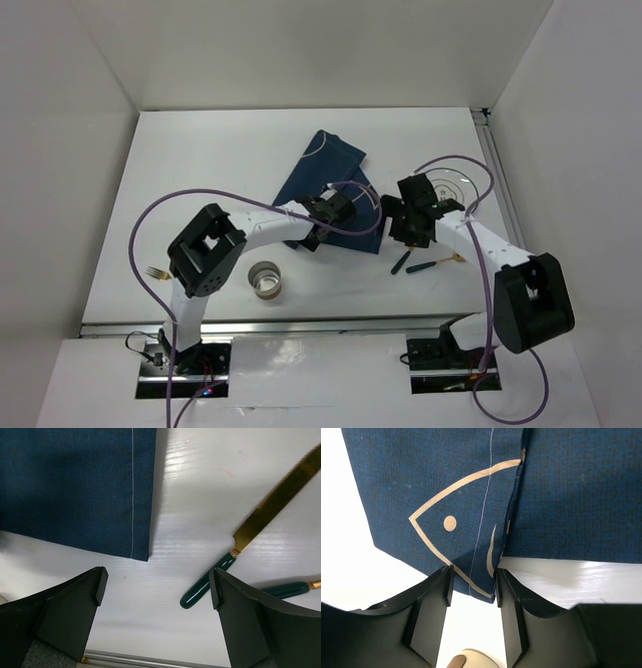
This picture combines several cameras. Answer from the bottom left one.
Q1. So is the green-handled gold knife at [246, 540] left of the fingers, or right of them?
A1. right

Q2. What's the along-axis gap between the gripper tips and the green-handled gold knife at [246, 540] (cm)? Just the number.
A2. 3.4

